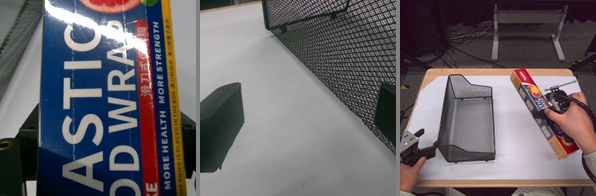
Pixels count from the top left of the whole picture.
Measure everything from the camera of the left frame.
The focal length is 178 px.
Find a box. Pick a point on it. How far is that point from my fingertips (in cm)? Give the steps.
Where the fingertips would meet: pixel (100, 111), depth ≈ 11.2 cm
Box: pixel (106, 101), depth ≈ 7.0 cm
Forward = object depth − fingertip depth = 7.0 − 11.2 = -4.2 cm
Right of the fingertips ≈ -0.1 cm
Down from the fingertips ≈ -0.7 cm
Straight-line distance = √(forward² + right² + down²) = √((-4.2)² + (-0.1)² + (-0.7)²) = 4.3 cm
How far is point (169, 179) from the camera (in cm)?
6.6
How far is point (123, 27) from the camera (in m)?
0.075
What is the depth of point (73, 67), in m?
0.074
